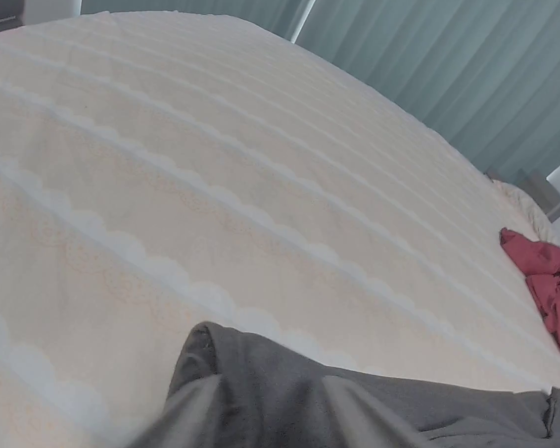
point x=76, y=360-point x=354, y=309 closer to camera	point x=76, y=360
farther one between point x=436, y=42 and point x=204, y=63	point x=436, y=42
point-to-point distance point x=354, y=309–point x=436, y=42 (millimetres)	1554
